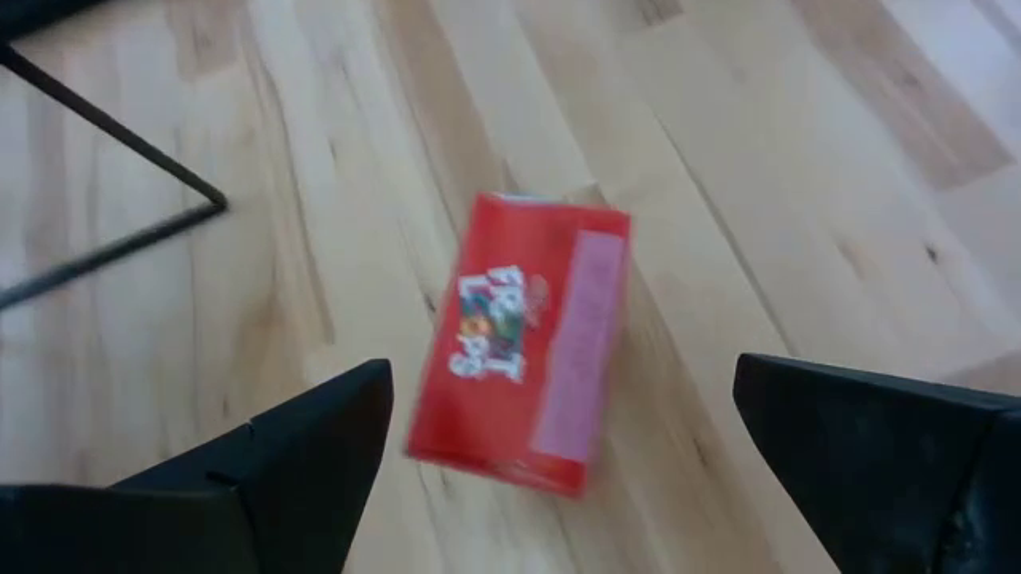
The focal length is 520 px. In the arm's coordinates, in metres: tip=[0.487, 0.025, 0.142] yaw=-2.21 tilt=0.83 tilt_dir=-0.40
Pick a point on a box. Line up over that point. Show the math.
Box: at (522, 359)
Going straight down, the gripper lands at: (571, 394)
Error right in the picture ~ -0.011 m
Error up in the picture ~ 0.009 m
Picture right, in the arm's axes = (cos(yaw), sin(yaw)) = (cos(-2.21), sin(-2.21)) = (-0.597, -0.803)
Picture up, in the arm's axes = (-sin(yaw), cos(yaw)) = (0.803, -0.597)
Move = error right * picture right + error up * picture up = -0.011 * (-0.597, -0.803) + 0.009 * (0.803, -0.597) = (0.014, 0.003) m
New position = tip + move = (0.487, 0.025) + (0.014, 0.003) = (0.501, 0.028) m
Distance to move = sqrt(0.014**2 + 0.003**2) = 0.014 m
Lined up before moving (within 0.02 m)? 0.014 < 0.02, so yes
